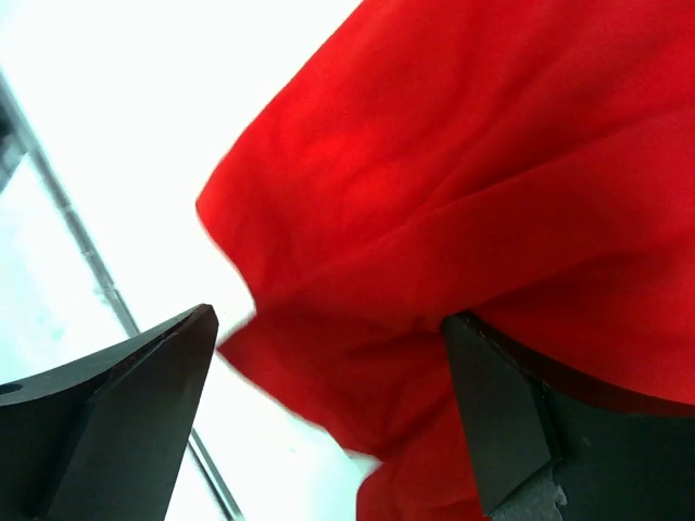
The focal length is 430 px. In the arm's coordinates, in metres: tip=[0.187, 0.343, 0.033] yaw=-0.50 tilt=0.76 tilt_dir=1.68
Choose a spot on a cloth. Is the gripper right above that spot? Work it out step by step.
Cloth: at (481, 156)
Spot straight below the gripper: (329, 314)
Error right in the picture ≈ 0.046 m
Error up in the picture ≈ 0.054 m
Picture right, in the arm's axes = (cos(yaw), sin(yaw)) = (cos(-0.50), sin(-0.50)) = (0.878, -0.479)
Picture up, in the arm's axes = (-sin(yaw), cos(yaw)) = (0.479, 0.878)
Move = error right · picture right + error up · picture up = 0.046 · (0.878, -0.479) + 0.054 · (0.479, 0.878) = (0.066, 0.025) m
Goal = tip + move = (0.187, 0.343) + (0.066, 0.025) = (0.253, 0.368) m
Distance to move = √(0.066² + 0.025²) = 0.071 m
Lined up (within 0.02 m)? 0.071 ≥ 0.02, so no
